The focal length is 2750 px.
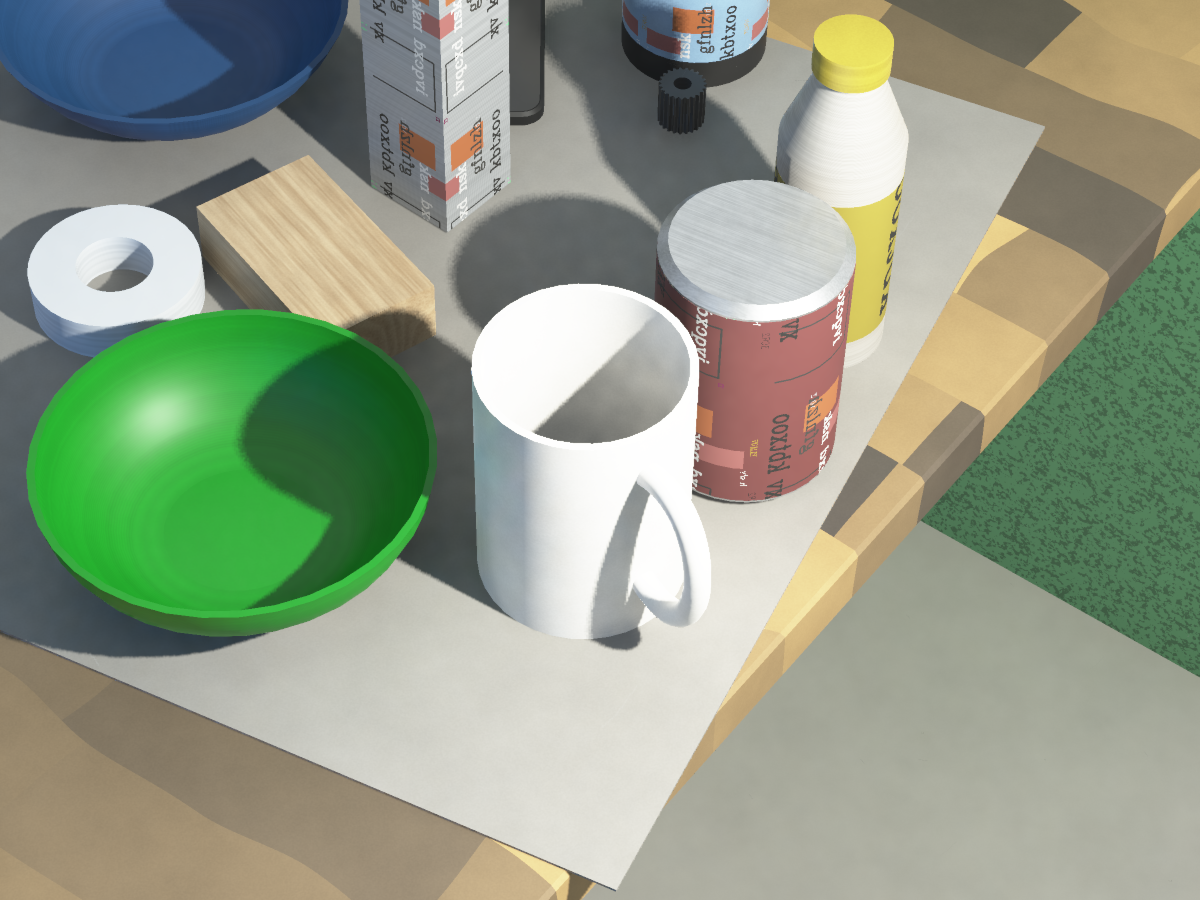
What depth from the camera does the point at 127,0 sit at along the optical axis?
125.8 cm

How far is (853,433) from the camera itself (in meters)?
1.103

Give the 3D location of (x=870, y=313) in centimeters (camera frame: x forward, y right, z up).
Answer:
(110.9, 10.9, 5.5)

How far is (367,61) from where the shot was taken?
1137mm

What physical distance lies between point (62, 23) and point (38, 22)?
0.013 meters

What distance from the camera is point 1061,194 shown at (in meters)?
1.198

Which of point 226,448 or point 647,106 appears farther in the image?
point 647,106

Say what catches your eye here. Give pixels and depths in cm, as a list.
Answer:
- bowl (166, 59): 124.0 cm

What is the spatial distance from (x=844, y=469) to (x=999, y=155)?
0.200 m

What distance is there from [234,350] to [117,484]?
71 millimetres

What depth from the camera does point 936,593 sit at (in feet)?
6.465

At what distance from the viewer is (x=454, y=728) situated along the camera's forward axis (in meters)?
1.005

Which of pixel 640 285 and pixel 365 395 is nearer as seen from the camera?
pixel 365 395

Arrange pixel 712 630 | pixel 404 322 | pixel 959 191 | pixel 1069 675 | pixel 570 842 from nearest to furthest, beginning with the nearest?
pixel 570 842, pixel 712 630, pixel 404 322, pixel 959 191, pixel 1069 675

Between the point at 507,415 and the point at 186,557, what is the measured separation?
0.135 meters

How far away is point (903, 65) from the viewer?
49.32 inches

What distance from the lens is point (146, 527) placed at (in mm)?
1059

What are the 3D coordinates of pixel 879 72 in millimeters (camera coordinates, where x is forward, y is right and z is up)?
(1023, 104, 140)
